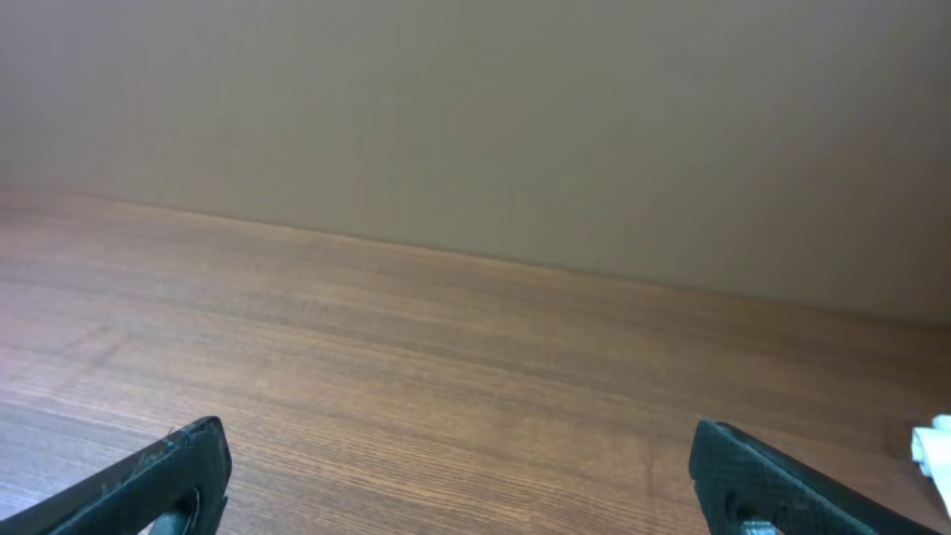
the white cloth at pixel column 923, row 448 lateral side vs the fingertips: Right.
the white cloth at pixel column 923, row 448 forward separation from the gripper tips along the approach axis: 20 cm.
